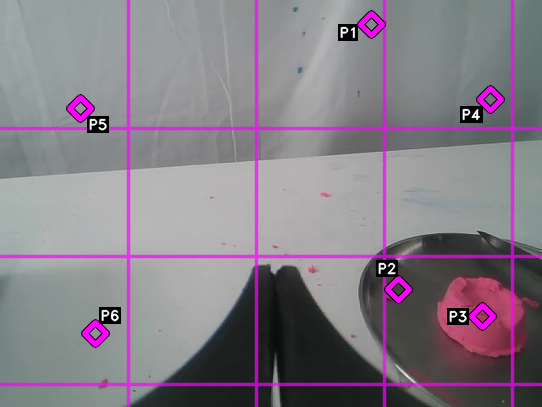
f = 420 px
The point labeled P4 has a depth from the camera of 863 mm.
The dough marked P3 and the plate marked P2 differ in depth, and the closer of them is the dough.
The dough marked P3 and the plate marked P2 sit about 94 mm from each other.
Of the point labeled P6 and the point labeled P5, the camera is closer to the point labeled P6.
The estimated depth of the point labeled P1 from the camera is 781 mm.
